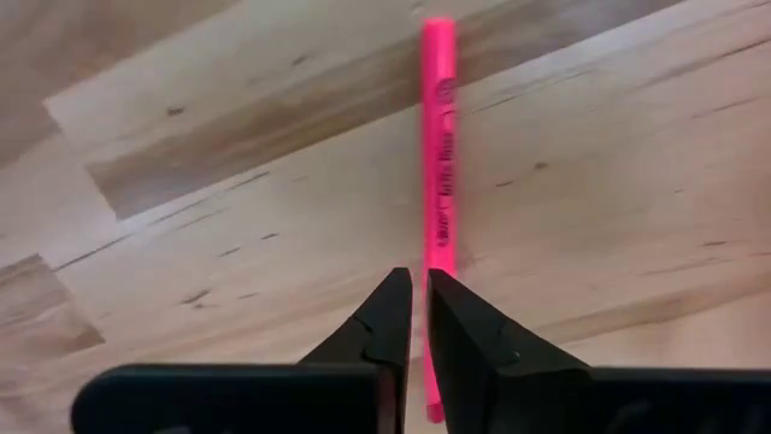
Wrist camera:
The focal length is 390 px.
What forward advance puts the fingertips level with the pink pen @ column 440, row 158? In cm, please.
1.9
In the tool frame, what's the up-or-down component of the offset to the pink pen @ column 440, row 158 from the tool axis? In cm, please.
up: 3.3
